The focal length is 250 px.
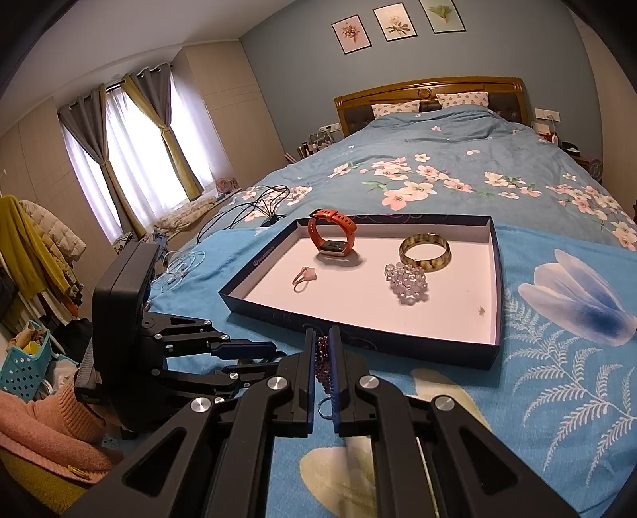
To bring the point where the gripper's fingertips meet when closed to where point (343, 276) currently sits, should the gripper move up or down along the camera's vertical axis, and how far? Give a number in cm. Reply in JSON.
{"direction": "up", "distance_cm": 3.6}

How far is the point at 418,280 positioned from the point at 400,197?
14.90 inches

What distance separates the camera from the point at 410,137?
3.592ft

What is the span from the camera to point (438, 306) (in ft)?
0.679

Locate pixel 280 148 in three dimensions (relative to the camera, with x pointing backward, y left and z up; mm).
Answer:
(-2772, 493, 1607)

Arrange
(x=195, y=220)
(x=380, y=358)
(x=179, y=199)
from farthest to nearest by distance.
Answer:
(x=179, y=199) → (x=195, y=220) → (x=380, y=358)

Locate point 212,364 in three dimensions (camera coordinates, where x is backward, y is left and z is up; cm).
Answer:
(-23.5, 11.7, -9.6)

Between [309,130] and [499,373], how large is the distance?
2.894 m

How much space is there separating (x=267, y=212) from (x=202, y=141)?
2138mm

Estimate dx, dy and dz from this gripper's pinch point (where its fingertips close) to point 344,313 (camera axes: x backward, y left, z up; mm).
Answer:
(-111, -23, -1)

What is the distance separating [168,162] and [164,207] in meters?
0.498

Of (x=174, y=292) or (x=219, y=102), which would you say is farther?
(x=219, y=102)

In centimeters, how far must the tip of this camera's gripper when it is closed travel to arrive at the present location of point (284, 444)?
9.5

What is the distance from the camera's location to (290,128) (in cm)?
255.2

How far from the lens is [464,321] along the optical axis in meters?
0.183

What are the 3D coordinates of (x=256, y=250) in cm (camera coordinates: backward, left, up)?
(-42.0, 11.1, 4.6)

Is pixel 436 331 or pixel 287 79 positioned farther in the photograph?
pixel 287 79

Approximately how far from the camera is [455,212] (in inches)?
17.21

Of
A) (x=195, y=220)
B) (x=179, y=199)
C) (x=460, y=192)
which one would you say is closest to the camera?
(x=460, y=192)

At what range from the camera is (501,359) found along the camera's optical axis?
0.142m

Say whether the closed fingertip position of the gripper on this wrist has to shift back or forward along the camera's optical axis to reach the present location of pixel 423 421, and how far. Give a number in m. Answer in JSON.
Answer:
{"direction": "back", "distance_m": 0.070}

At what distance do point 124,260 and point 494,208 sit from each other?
0.600 meters

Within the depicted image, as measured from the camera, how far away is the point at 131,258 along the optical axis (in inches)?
4.62

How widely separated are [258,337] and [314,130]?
2.754 m

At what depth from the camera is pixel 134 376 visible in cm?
12.3

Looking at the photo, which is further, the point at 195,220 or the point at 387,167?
the point at 195,220

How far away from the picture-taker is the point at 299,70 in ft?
6.366
